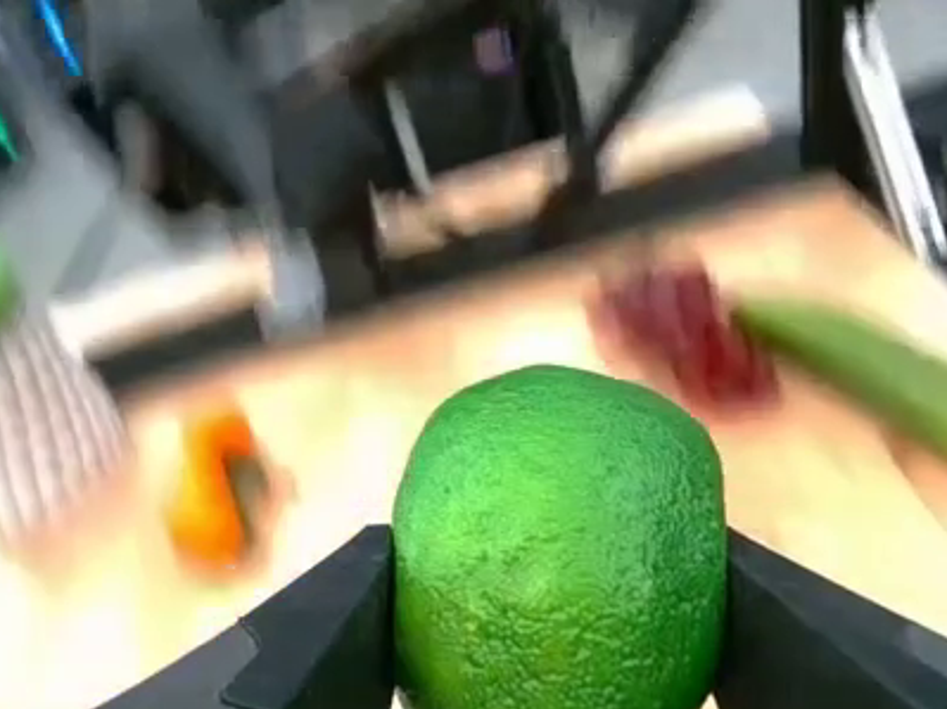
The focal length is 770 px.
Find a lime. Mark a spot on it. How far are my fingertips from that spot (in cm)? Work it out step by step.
Where the fingertips would meet: pixel (539, 568), depth: about 11.0 cm
Lime: pixel (561, 582), depth: about 8.2 cm
Forward = object depth - fingertip depth = 8.2 - 11.0 = -2.8 cm
Right of the fingertips: about 0.0 cm
Down from the fingertips: about -0.3 cm
Distance = sqrt(forward^2 + right^2 + down^2) = sqrt((-2.8)^2 + 0.0^2 + (-0.3)^2) = 2.8 cm
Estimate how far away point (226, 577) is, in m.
0.445
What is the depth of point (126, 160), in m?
0.209
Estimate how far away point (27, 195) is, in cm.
403.1
